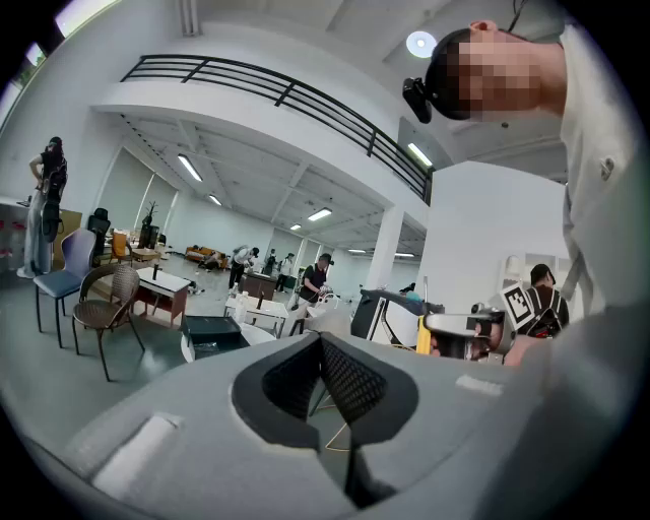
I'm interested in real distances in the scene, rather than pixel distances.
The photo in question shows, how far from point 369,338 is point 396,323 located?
32.6cm

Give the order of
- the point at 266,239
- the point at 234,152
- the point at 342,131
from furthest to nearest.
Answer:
the point at 266,239 → the point at 234,152 → the point at 342,131

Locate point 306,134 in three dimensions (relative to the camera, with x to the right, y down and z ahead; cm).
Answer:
(-19.5, -155.7, 163.2)

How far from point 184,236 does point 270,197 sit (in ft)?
11.53

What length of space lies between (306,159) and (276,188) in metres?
2.01

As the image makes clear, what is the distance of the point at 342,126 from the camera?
203.4 centimetres

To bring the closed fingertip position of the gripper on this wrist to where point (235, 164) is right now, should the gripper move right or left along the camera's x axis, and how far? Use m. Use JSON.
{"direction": "left", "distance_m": 1.727}

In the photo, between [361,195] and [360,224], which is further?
[360,224]

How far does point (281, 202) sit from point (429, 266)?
3.71 meters

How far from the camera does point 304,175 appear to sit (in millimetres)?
2657

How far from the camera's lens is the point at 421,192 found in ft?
9.46

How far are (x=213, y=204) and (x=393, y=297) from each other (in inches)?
238.65

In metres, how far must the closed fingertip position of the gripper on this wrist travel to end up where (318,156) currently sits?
2.07

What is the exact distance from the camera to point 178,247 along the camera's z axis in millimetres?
4295

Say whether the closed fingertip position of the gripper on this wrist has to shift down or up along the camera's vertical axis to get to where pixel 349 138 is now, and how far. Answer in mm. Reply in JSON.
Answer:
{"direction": "up", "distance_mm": 1957}

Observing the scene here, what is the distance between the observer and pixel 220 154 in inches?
95.23

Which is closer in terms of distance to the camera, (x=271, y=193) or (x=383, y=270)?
(x=383, y=270)

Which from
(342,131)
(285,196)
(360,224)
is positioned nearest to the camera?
(342,131)

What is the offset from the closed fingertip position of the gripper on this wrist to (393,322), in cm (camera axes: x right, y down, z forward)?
(67.6, 56.5, 121.5)

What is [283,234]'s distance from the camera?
5027 mm

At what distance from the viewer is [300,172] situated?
224.6 centimetres

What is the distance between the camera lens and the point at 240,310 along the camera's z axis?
0.77m

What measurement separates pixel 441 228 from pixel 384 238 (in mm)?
1253

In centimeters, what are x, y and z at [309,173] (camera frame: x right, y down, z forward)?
(-22.4, -152.6, 256.2)

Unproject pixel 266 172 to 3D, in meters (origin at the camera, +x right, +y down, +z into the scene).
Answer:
(-1.134, -1.766, 2.833)

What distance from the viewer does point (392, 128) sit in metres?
2.56

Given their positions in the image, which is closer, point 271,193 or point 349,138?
point 349,138
